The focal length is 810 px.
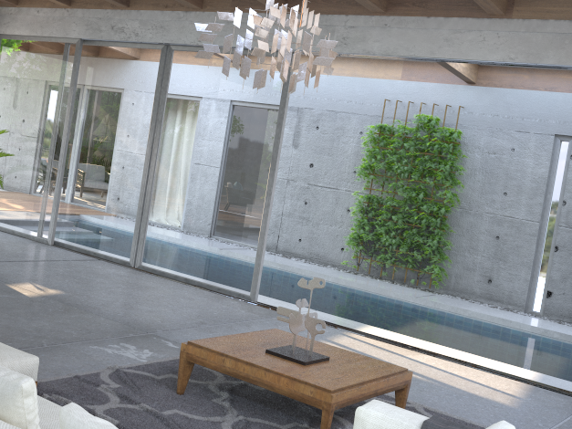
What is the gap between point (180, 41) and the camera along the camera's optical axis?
935 centimetres

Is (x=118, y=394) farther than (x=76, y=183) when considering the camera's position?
No

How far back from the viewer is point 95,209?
33.5ft

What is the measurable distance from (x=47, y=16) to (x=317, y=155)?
15.9ft

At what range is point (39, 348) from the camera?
5.64 m

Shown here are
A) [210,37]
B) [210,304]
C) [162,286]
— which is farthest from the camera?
[162,286]

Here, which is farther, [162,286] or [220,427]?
[162,286]

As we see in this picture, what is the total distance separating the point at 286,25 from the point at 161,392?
2405 mm

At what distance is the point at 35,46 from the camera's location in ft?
35.6

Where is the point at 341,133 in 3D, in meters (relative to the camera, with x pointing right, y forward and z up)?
(0.89, 13.03, 1.30)

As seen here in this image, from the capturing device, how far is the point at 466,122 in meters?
11.9

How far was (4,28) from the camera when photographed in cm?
1116

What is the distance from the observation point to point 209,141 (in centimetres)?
923

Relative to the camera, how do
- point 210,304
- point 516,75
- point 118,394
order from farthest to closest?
point 516,75, point 210,304, point 118,394

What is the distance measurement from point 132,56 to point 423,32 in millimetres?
3946

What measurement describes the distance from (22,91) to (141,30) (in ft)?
7.72

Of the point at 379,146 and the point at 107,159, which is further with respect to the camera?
the point at 379,146

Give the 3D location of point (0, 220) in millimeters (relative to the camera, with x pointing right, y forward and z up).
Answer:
(-3996, 11132, -84)

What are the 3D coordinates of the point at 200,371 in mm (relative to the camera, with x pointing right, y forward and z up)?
(-606, 5706, -1106)

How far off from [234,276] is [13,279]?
2.39m

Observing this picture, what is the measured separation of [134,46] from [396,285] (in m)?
5.18

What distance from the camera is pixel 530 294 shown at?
447 inches

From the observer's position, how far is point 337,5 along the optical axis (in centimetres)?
817
